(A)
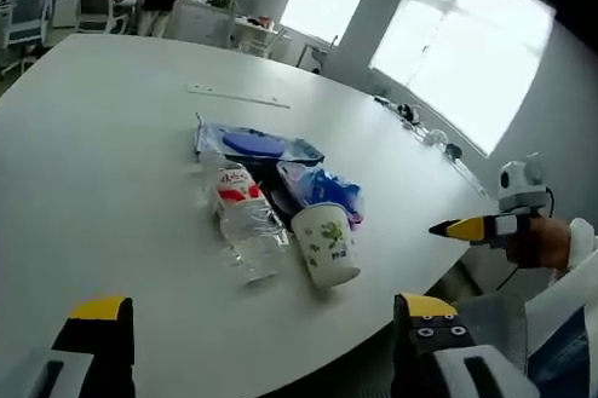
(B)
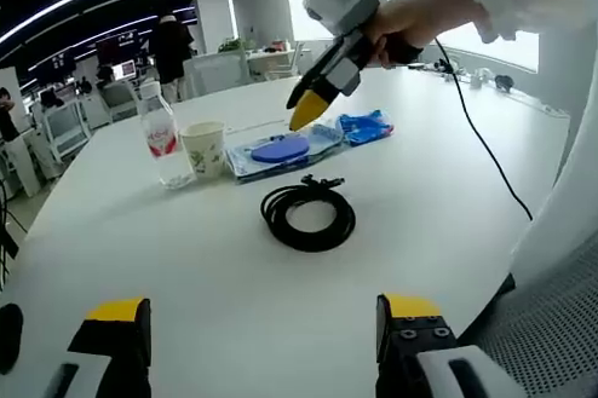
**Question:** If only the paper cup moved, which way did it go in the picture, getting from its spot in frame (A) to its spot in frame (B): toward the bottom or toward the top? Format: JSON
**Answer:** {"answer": "toward the top"}

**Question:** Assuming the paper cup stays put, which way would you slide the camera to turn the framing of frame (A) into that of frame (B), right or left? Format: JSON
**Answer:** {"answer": "right"}

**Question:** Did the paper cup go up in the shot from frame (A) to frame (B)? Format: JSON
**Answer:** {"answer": "yes"}

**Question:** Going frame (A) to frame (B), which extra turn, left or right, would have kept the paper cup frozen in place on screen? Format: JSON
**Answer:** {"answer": "left"}

